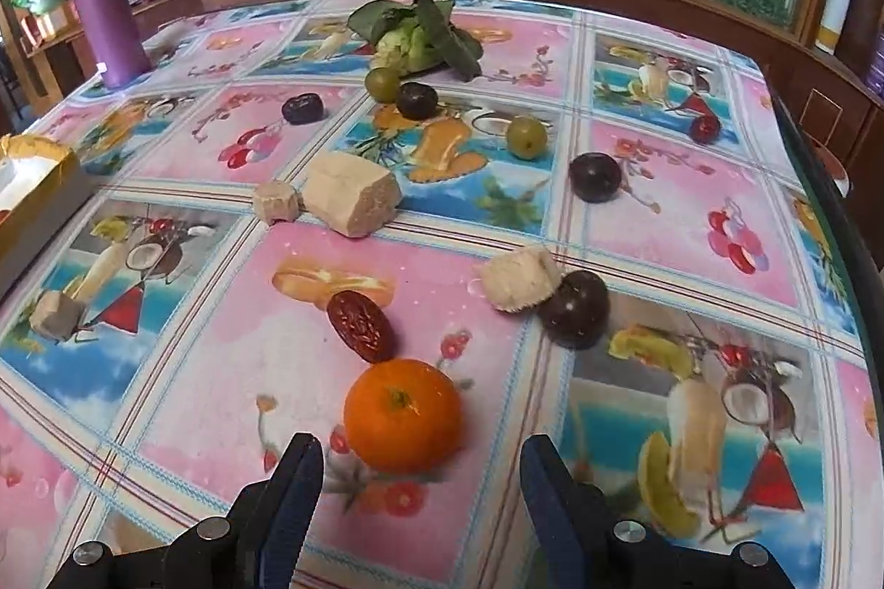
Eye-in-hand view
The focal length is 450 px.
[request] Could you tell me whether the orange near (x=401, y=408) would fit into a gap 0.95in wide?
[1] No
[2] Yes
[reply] 1
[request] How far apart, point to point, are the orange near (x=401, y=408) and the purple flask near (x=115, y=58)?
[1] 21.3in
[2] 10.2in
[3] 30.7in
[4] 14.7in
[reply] 1
